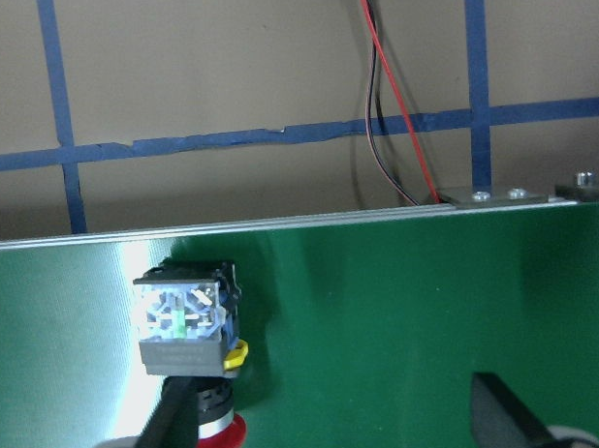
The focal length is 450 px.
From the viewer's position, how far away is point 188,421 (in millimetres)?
134

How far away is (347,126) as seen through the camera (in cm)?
25.0

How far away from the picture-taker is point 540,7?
23.1 centimetres

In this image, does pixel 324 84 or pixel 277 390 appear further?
pixel 324 84

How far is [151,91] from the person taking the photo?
259mm

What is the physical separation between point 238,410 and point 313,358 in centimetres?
4.2

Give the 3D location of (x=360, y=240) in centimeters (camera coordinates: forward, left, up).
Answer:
(18.9, -2.5, -0.7)

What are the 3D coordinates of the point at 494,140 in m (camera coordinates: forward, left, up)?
(0.244, -0.105, 0.045)

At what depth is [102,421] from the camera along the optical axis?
0.212 m

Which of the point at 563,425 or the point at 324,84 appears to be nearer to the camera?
the point at 563,425

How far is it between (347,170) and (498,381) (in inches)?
5.70

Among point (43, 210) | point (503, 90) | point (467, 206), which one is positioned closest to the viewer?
point (467, 206)

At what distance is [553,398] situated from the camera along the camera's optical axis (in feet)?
0.622

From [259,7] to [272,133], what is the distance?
6.8 cm

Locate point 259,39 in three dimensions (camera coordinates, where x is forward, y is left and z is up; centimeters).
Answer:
(24.8, 2.2, 10.2)

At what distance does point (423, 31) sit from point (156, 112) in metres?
0.154

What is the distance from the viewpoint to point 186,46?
0.253 metres

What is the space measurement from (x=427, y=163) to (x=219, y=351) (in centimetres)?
15.1

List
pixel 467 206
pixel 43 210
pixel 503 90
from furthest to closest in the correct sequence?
pixel 43 210, pixel 503 90, pixel 467 206

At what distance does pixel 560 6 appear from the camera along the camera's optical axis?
0.756 feet

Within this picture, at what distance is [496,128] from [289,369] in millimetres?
166

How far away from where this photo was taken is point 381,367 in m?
0.196

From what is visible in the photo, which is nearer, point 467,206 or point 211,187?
point 467,206
